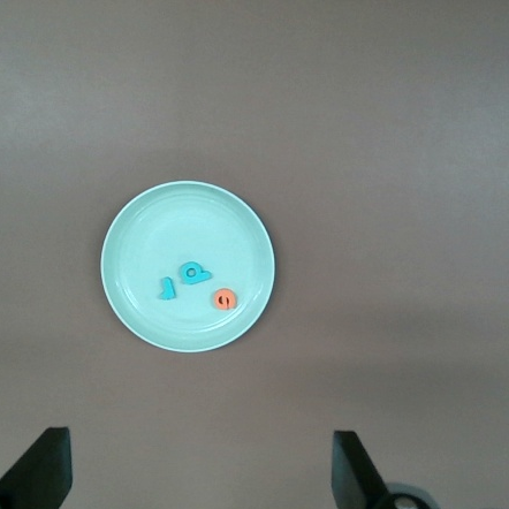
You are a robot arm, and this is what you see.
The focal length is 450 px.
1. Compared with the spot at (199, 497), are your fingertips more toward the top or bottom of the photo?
top
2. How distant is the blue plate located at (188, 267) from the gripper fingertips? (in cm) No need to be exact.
37 cm
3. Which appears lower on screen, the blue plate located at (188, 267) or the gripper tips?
the gripper tips
